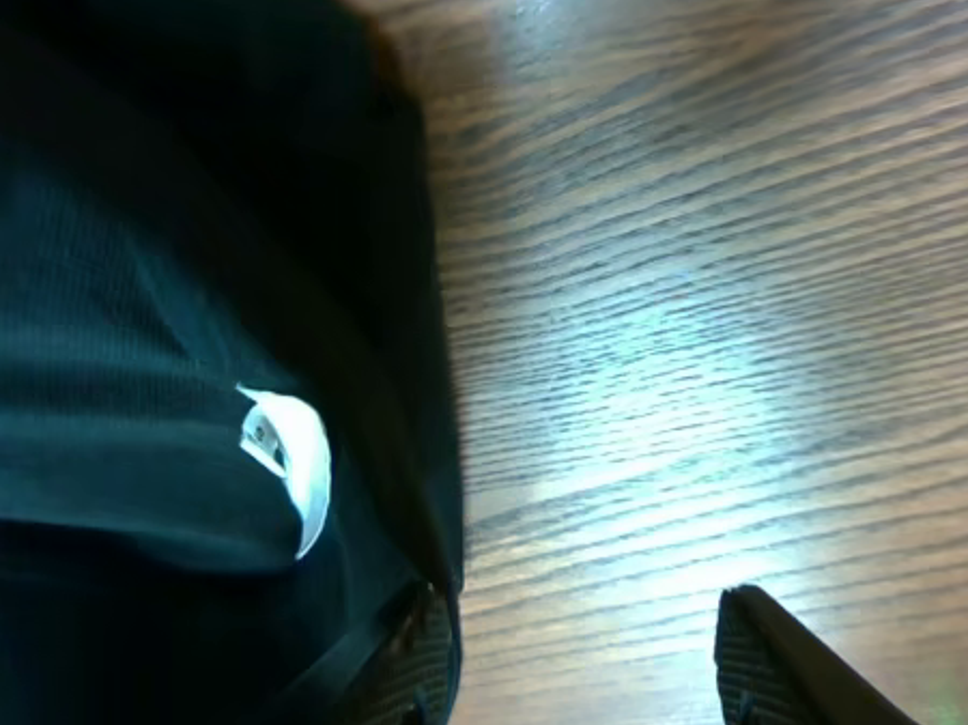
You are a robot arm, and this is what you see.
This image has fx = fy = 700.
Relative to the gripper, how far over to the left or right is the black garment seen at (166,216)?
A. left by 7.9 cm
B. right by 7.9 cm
A. left by 7.9 cm
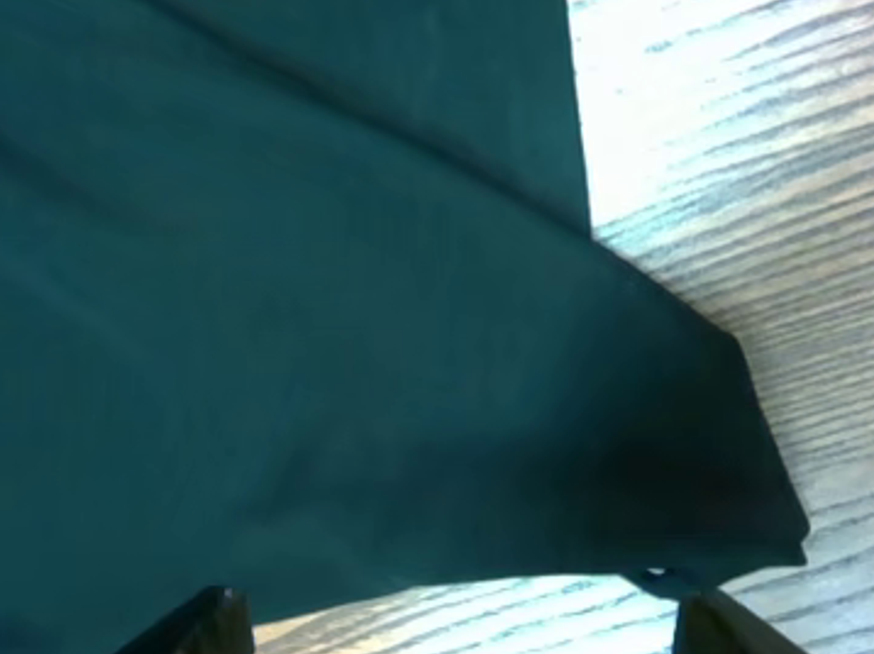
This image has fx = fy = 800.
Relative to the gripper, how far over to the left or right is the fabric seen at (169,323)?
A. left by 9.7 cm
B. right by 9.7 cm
A. left by 9.7 cm
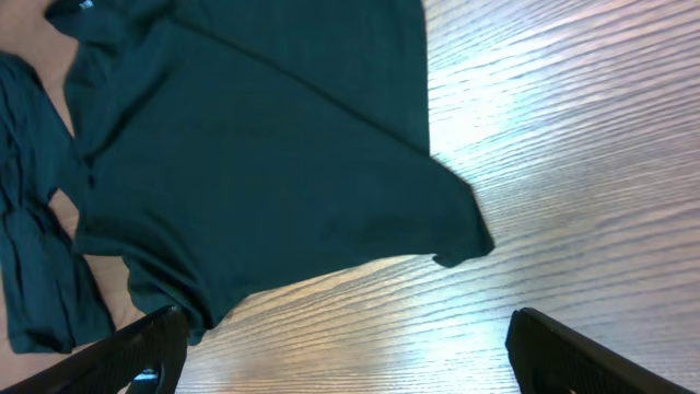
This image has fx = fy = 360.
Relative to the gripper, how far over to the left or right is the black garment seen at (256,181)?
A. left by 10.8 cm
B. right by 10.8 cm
A. left by 10.8 cm
